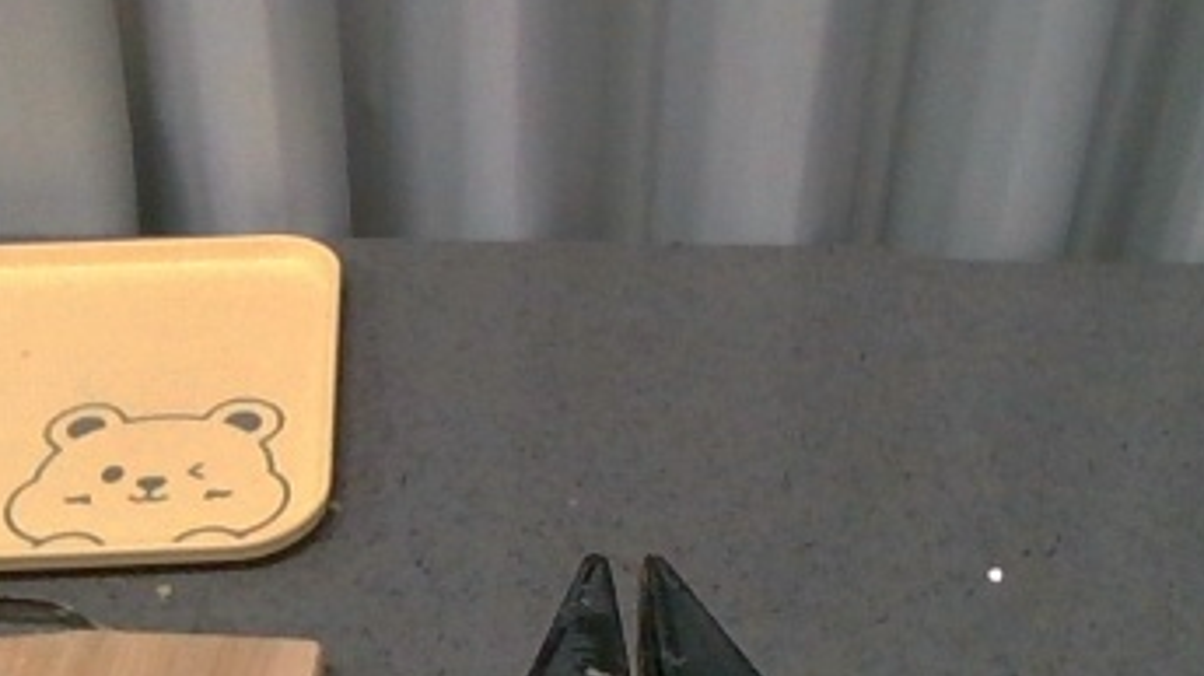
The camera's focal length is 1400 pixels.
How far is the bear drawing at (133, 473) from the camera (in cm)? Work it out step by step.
Physical size ≈ 9.7 cm
Edge pixels: (32, 476), (277, 470)
Apparent size = √((277 - 32)² + (476 - 470)²) = 245 px
Depth = focal length · physical size / apparent size = 1400 · 9.7 / 245 = 55.4 cm
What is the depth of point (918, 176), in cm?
71.7
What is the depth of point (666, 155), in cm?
71.5
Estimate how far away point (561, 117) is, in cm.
69.6
